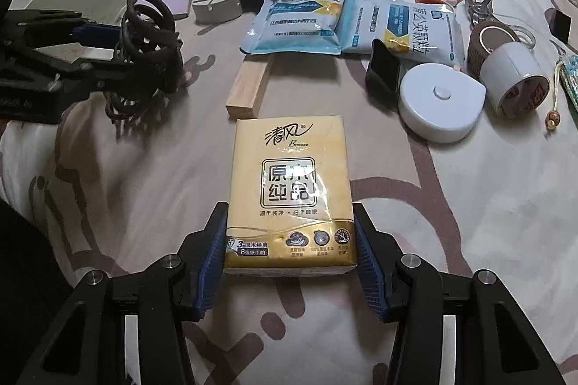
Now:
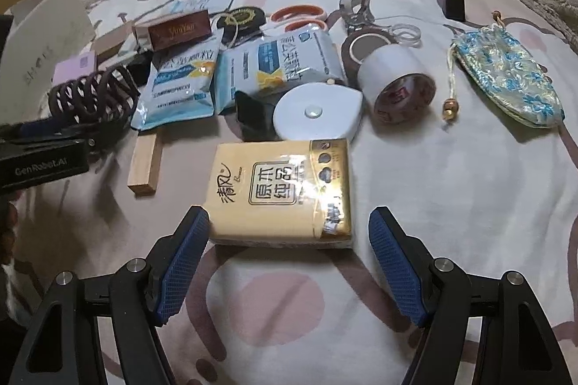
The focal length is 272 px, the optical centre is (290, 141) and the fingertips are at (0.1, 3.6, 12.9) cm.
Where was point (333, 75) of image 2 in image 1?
[457, 62]
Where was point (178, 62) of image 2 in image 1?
out of view
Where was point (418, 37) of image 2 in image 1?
[533, 45]
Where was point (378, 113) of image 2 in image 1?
[498, 106]
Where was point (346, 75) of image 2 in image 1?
[467, 63]
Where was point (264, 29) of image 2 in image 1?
out of view
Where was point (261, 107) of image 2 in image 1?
[398, 64]
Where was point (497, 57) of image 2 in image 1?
out of view
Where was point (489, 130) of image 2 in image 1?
[577, 152]
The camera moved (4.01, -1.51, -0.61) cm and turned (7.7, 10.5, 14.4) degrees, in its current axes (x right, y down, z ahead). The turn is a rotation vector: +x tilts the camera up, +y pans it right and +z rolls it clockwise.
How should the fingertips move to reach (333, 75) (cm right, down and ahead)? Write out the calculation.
In image 1: (457, 62)
Lens distortion: too large to triangulate
Depth ≈ 17.7 cm
Right of the camera = (x - centre x) · depth / focal length = (333 - 290) · 17.7 / 272 = 2.8 cm
Down from the camera = (y - centre y) · depth / focal length = (75 - 141) · 17.7 / 272 = -4.3 cm
From the fingertips = (right, down, depth) - fingertips = (2.8, -4.3, 17.7) - (0.1, 3.6, 12.9) = (2.7, -7.9, 4.8) cm
Would closing now pinch that exact spot? no
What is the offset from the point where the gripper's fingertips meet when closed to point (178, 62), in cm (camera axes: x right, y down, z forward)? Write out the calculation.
In image 1: out of view, so can't triangulate
Depth ≈ 20.1 cm
Right of the camera ≈ -9.1 cm
Down from the camera ≈ -6.4 cm
From the fingertips = (right, down, depth) - fingertips = (-9.1, -6.4, 20.1) - (0.1, 3.6, 12.9) = (-9.2, -10.0, 7.2) cm
Would closing now pinch that exact spot? no
